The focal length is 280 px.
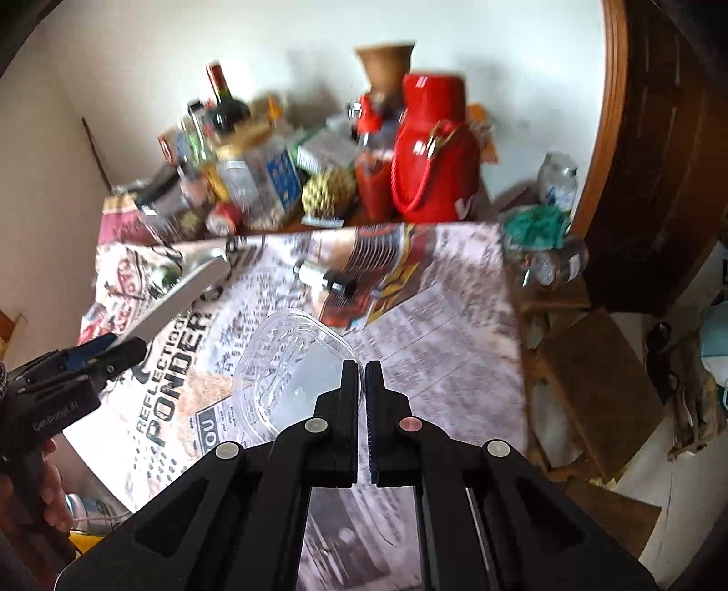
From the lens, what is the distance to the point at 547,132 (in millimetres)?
445

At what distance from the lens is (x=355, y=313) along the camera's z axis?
29.9 cm

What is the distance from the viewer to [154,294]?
0.40 meters

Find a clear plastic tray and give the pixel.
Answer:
[291,364]

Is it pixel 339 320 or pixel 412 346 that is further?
pixel 339 320

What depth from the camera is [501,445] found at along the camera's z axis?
64 millimetres

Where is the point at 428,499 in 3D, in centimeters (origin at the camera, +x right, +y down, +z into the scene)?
(1.6, 4.4, 4.9)

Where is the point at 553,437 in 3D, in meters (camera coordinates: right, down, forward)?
(0.679, 0.470, 0.697)

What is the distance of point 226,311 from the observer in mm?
339

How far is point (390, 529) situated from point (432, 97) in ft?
1.24

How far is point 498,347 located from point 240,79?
28.63 inches

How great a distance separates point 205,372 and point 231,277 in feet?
0.48

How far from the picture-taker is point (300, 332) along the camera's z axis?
147 mm

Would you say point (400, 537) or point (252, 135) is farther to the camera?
point (252, 135)

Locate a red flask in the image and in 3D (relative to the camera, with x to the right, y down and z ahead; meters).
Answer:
(432, 150), at (0.072, -0.141, 0.230)

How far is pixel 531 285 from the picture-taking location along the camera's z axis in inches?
21.91

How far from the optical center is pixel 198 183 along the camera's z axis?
0.41 meters

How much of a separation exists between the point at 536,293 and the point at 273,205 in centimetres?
58.7
